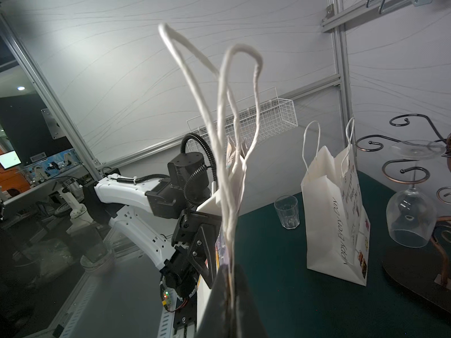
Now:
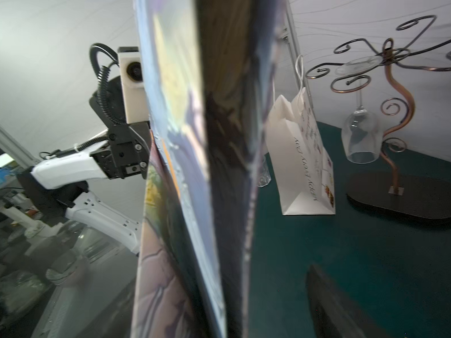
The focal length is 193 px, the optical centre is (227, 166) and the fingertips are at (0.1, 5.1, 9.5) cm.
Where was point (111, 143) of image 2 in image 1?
[165, 187]
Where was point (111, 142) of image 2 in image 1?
[165, 185]
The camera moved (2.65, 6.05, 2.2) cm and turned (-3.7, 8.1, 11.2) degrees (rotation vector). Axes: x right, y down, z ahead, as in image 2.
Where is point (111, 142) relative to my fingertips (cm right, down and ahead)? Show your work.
Same point in image 1: (165, 185)
Lens distortion: small
Without the rotation = (165, 185) rotated by (3.7, -8.1, -11.2) degrees = (138, 188)
Disparity in y = 188 - 142 = 46 px
Pixels from centre = 188 - 166 = 22 px
Depth = (focal length × move down - pixels from centre × move ahead) / disparity = (193 × 6.05 - 22 × 2.2) / 46 = (1167.65 - 48.4) / 46 = 1119.25 / 46 = 24.3 cm
Right of the camera ≈ -14.8 cm
Down from the camera ≈ -2.9 cm
From the fingertips = (right, down, depth) - fingertips = (-14.8, -2.9, 24.3) - (0.1, 5.1, 9.5) = (-14.9, -8.0, 14.8) cm
Between the fingers? no
